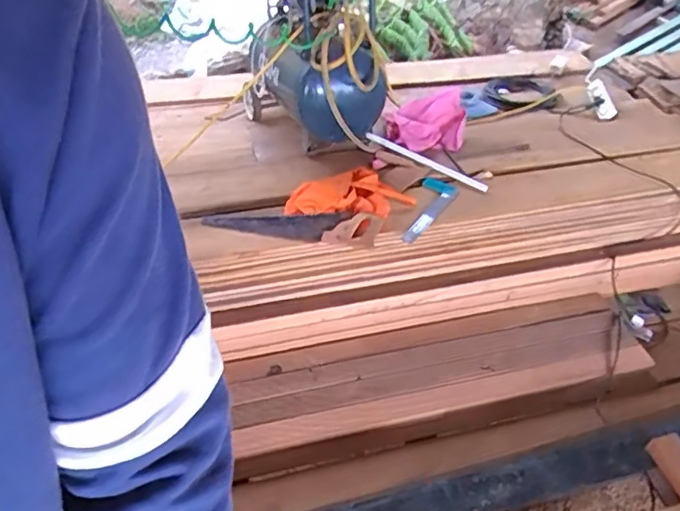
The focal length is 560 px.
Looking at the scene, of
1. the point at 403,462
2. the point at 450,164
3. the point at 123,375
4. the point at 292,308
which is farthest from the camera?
the point at 450,164

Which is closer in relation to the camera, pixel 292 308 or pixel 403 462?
pixel 403 462

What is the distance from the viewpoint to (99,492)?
0.292 m

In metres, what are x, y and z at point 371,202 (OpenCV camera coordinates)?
(0.090, -0.154, 1.617)

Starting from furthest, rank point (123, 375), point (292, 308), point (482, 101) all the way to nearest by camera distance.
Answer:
point (482, 101) → point (292, 308) → point (123, 375)

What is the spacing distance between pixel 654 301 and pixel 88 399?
1947 millimetres

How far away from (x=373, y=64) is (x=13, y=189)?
5.555ft

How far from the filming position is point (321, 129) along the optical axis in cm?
176.3

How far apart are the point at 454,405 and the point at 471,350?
196mm

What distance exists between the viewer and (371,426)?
4.994 ft

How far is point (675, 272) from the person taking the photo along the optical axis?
187.9cm

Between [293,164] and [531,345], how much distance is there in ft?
3.135

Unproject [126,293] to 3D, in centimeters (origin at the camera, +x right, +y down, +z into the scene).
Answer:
(-9.7, 1.8, 25.5)

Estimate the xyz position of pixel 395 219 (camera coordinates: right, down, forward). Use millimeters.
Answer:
(165, -104, 1643)

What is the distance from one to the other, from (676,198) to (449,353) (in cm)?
89.8

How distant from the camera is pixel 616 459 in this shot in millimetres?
1317

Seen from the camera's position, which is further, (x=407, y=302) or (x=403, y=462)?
(x=407, y=302)

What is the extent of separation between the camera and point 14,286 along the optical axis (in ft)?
0.658

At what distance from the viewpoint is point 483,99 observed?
225.6cm

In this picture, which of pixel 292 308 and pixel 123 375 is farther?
pixel 292 308

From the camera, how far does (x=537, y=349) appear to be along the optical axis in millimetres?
1704

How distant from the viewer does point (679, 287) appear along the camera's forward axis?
1.869m

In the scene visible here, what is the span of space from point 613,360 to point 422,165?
2.698ft
